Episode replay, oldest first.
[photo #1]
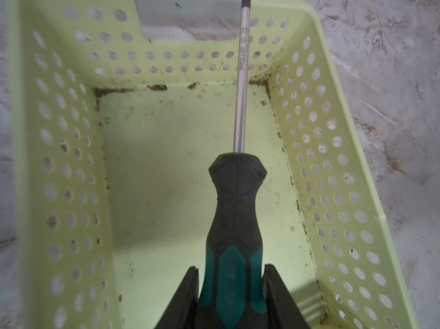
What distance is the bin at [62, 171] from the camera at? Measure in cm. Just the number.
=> 12.3
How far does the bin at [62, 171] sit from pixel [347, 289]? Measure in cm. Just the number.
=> 23.7
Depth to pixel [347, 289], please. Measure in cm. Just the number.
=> 15.5
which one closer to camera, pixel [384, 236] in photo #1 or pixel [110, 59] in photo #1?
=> pixel [384, 236] in photo #1
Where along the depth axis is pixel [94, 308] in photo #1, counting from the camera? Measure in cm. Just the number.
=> 12.3
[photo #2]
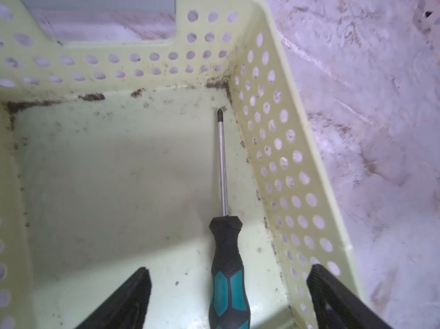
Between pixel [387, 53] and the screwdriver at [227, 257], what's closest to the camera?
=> screwdriver at [227, 257]
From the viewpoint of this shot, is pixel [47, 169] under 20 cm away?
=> Yes
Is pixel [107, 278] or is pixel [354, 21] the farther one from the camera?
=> pixel [354, 21]
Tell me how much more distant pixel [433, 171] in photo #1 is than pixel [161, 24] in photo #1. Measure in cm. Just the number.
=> 11.3
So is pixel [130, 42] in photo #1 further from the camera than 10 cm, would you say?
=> Yes
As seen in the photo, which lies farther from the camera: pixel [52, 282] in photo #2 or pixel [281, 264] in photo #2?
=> pixel [281, 264] in photo #2
